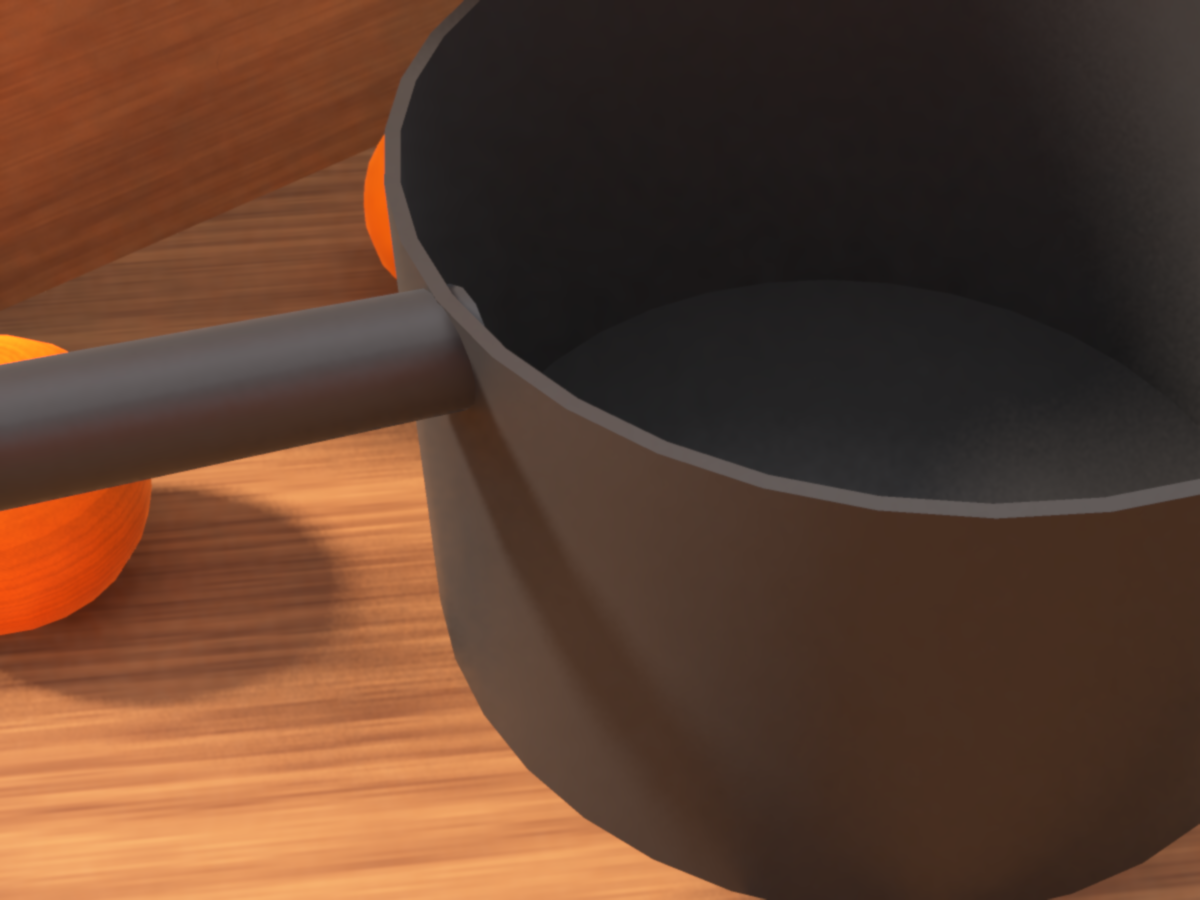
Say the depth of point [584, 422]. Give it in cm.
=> 28.7
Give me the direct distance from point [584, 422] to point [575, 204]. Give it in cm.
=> 16.1
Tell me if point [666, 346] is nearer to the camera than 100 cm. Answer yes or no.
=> yes
